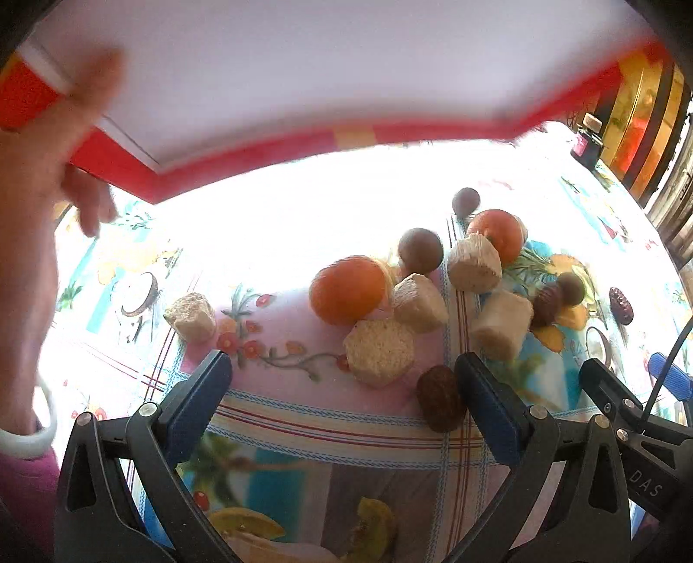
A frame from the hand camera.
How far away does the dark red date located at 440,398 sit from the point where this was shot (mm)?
92 mm.
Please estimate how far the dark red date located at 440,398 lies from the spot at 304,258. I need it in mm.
101 mm.
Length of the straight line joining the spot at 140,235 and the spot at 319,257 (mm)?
150 mm.
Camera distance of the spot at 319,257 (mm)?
148 mm.
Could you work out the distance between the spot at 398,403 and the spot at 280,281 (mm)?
85 mm.
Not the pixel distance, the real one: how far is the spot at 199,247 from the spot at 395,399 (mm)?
146 mm.
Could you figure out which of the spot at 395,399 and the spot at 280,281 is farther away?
The spot at 280,281.
